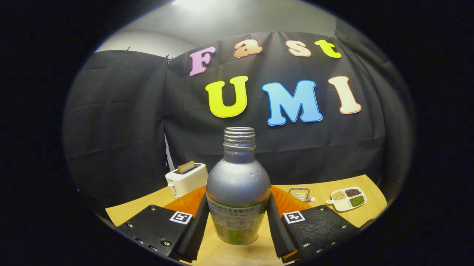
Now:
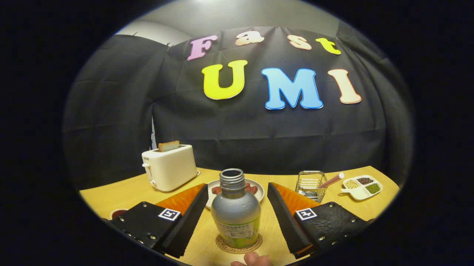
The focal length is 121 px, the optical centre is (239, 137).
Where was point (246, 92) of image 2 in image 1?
[249, 109]
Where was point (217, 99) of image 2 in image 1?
[223, 117]
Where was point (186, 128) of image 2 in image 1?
[198, 143]
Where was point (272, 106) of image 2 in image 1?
[274, 123]
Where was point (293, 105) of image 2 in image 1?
[293, 120]
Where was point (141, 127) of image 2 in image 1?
[155, 143]
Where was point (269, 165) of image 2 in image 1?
[273, 175]
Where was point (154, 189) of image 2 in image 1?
hidden
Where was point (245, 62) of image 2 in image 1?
[245, 78]
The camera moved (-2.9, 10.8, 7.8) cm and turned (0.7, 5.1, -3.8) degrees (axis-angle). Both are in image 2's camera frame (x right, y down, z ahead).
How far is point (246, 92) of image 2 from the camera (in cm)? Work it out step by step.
In image 1: (249, 109)
Lens distortion: too large to triangulate
Depth by eye ≈ 61.6 cm
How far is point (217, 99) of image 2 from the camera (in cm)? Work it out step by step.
In image 1: (223, 117)
Lens distortion: too large to triangulate
Depth by eye ≈ 66.0 cm
